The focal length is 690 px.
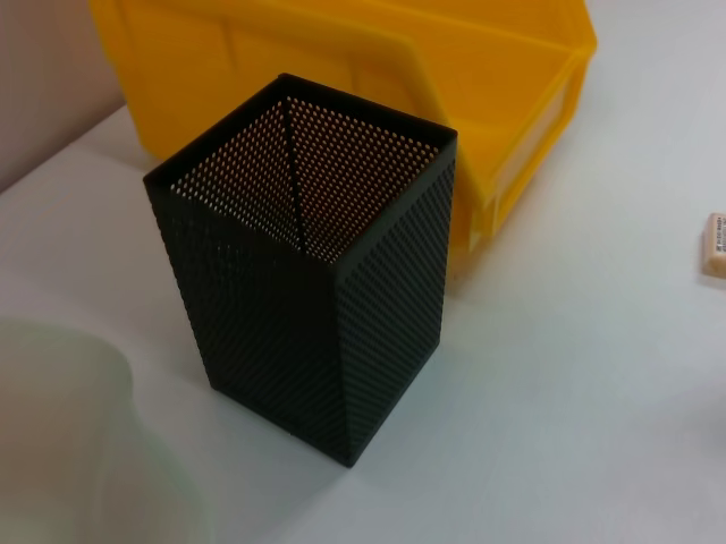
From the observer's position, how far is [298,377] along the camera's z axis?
235 millimetres

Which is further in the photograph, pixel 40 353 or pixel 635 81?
pixel 635 81

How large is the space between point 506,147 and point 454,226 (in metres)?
0.040

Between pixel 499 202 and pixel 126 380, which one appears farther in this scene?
pixel 499 202

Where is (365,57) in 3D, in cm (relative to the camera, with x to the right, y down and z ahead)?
(0.4, -8.0, 25.4)

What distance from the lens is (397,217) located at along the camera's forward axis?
8.01 inches

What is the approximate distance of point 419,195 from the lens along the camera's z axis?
0.211 metres

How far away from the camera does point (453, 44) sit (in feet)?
1.241

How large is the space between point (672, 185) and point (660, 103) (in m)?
0.079

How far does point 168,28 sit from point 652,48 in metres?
0.326

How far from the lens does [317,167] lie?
0.268 metres

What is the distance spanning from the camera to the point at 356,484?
0.256 meters

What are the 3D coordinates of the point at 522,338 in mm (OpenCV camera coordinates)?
(73, 28, 301)

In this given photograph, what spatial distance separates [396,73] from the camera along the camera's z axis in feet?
0.822

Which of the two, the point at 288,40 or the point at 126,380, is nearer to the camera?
the point at 126,380

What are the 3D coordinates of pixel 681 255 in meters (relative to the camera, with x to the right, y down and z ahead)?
(0.155, -0.009, 0.332)

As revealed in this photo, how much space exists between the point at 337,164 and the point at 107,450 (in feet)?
0.423

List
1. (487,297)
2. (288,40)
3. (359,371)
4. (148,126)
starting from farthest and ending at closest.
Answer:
(148,126) > (487,297) > (288,40) > (359,371)

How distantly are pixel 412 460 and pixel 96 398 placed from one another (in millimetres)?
116

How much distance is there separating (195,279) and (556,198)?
0.692ft

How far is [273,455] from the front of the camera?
266 millimetres

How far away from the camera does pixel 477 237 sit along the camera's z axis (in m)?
0.296

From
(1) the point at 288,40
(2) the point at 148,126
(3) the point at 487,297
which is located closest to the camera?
(1) the point at 288,40
